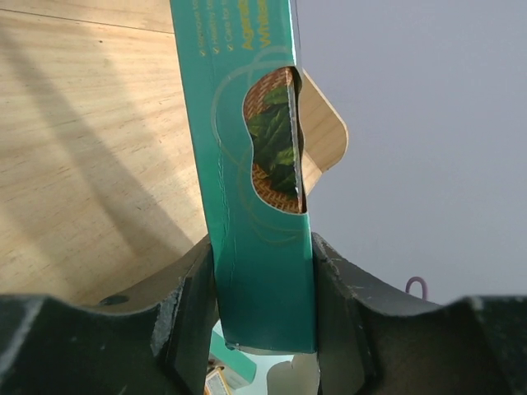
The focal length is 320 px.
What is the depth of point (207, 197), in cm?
11.8
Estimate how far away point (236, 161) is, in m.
0.11
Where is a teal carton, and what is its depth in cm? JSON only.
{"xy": [236, 44], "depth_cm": 10.4}
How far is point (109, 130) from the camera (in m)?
0.17
